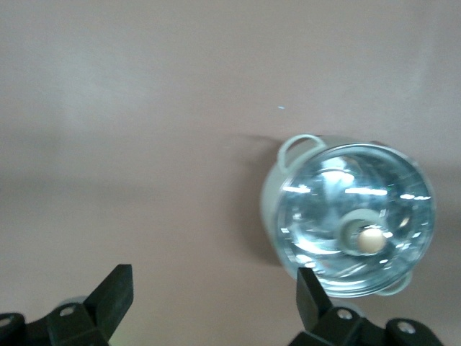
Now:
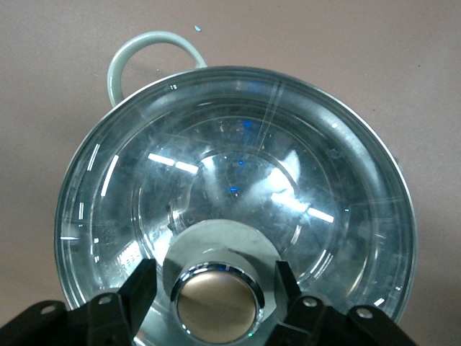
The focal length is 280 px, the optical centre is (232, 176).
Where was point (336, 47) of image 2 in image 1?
[360, 99]
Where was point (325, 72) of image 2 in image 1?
[357, 114]
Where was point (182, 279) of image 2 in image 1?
[357, 234]
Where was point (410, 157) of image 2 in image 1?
[414, 147]
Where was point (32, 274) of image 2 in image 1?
[212, 272]
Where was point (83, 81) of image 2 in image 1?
[221, 153]
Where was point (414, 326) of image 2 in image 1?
[438, 239]
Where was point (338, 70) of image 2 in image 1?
[364, 111]
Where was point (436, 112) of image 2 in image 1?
[422, 120]
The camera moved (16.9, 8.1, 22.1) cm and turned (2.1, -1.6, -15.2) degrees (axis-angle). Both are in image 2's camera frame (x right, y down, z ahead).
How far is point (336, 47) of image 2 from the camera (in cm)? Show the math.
Same point in image 1: (360, 99)
Lens distortion: small
Without the rotation = (360, 99) rotated by (-2.1, 1.6, 15.2) degrees = (383, 146)
Shift in y = 146 - 47 = 99 px
Pixels from centre = 146 - 176 = -30 px
Depth = (focal length * move down - pixels from centre * move ahead) / shift = (280 * 8.1 - (-30) * 22.1) / 99 = (2268 - (-663)) / 99 = 2931 / 99 = 29.6 cm
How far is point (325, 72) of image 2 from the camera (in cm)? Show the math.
Same point in image 1: (357, 114)
Lens distortion: small
Without the rotation = (357, 114) rotated by (-2.1, 1.6, 15.2) degrees = (376, 160)
Shift in y = 160 - 72 = 88 px
Pixels from centre = 160 - 176 = -16 px
Depth = (focal length * move down - pixels from centre * move ahead) / shift = (280 * 8.1 - (-16) * 22.1) / 88 = (2268 - (-353.6)) / 88 = 2621.6 / 88 = 29.8 cm
